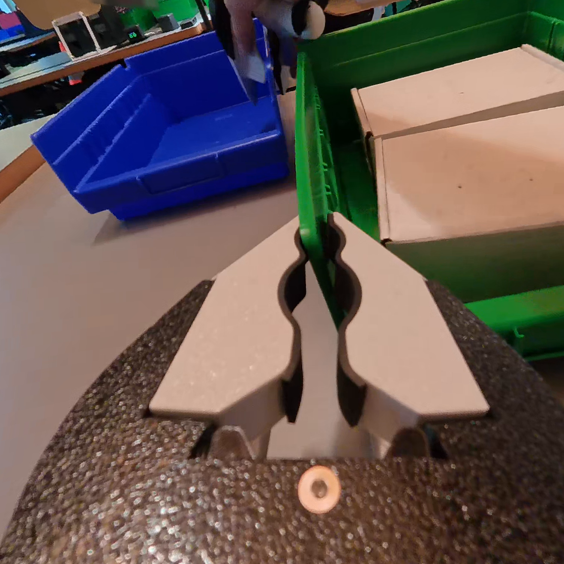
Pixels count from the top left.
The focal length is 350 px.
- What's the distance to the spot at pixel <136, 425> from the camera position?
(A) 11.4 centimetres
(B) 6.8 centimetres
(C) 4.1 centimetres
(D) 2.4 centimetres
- (B)
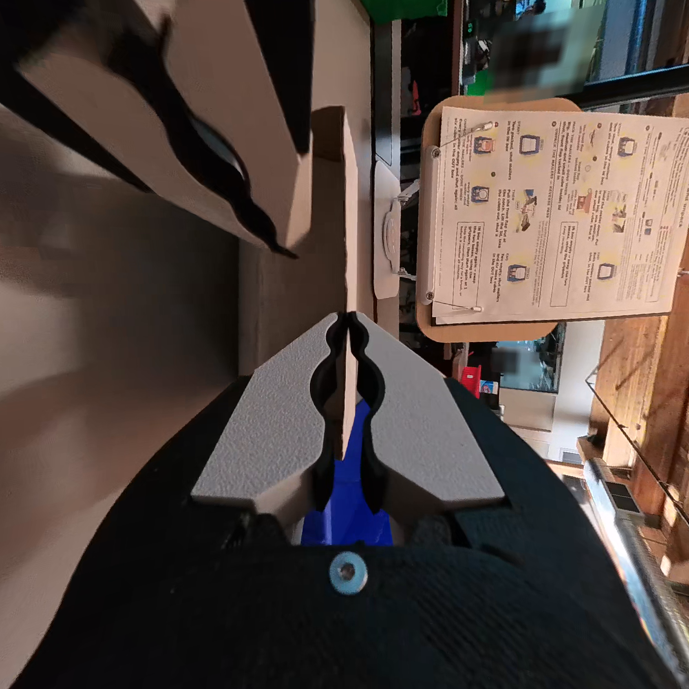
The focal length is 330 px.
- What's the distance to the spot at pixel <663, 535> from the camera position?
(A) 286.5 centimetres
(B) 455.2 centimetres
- (B)
